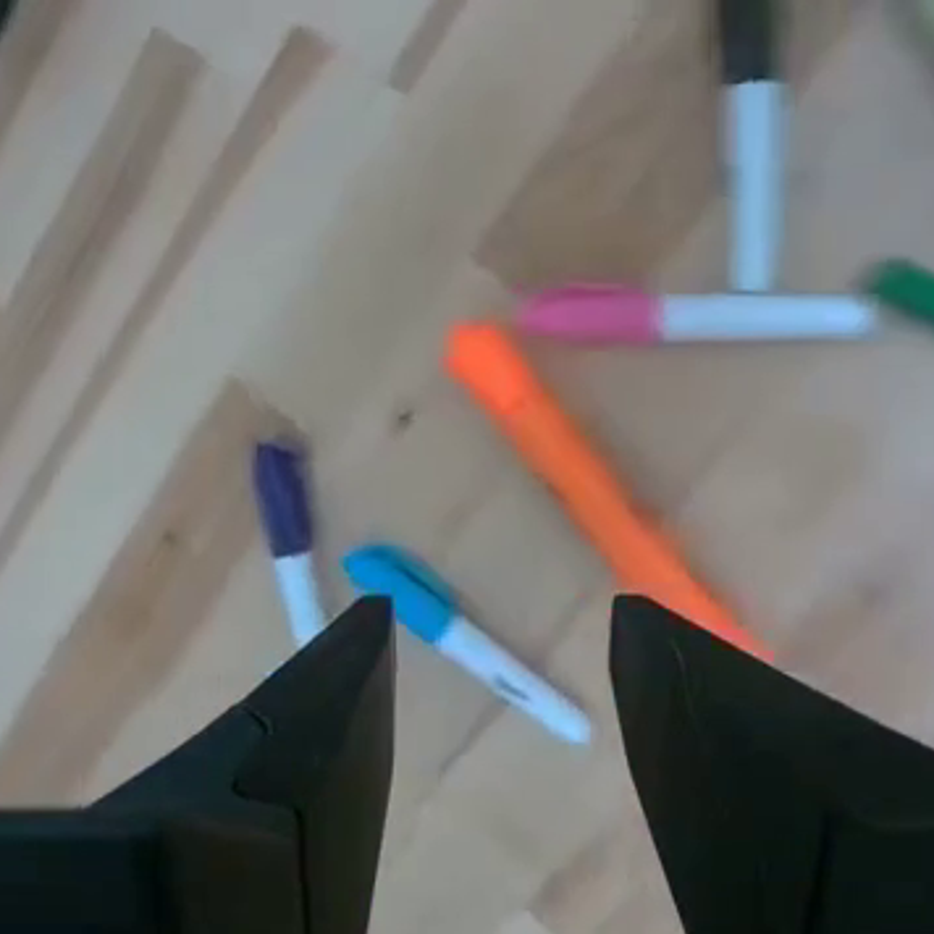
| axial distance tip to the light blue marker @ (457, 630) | 12.3 cm |
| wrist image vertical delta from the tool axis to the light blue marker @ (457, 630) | Down: 7.5 cm |
